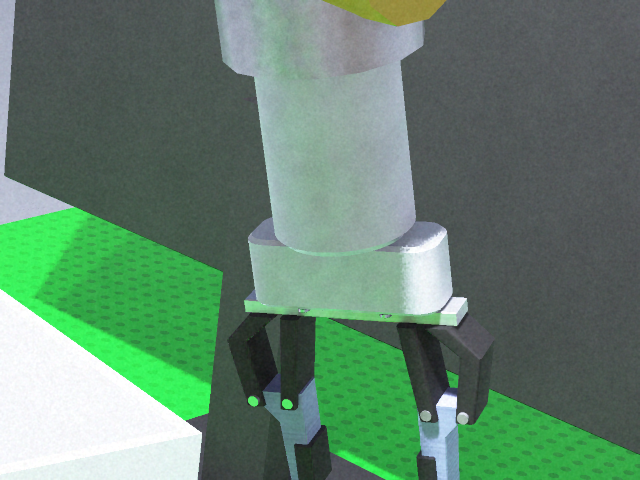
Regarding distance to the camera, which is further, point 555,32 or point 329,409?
point 329,409

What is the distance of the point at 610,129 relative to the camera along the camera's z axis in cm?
104.9

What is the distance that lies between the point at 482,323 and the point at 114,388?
298 millimetres

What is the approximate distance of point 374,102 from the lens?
0.691 m

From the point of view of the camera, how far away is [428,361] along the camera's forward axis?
73.9cm

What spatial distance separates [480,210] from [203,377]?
42.8cm

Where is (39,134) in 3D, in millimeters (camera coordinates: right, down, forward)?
(-204, -77, 1383)

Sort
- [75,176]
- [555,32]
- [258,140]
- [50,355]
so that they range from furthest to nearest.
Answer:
[75,176] → [258,140] → [555,32] → [50,355]

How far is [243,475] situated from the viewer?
1.256m

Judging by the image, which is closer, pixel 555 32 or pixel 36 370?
pixel 36 370

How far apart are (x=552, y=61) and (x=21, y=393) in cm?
34.7

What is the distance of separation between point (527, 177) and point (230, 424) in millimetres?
289

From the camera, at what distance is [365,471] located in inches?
52.55

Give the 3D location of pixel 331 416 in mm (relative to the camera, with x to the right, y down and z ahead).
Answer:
(9, 134, 1442)

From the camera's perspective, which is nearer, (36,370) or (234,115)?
(36,370)

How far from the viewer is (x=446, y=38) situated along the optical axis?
1115mm

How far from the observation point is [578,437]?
1458mm

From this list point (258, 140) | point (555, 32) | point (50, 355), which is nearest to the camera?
point (50, 355)

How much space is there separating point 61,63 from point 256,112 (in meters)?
0.220

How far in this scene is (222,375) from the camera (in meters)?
1.254

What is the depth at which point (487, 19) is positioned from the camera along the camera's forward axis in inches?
43.03

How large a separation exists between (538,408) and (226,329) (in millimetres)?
233

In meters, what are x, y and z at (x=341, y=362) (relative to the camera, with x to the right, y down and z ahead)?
(0.017, 0.099, 1.546)
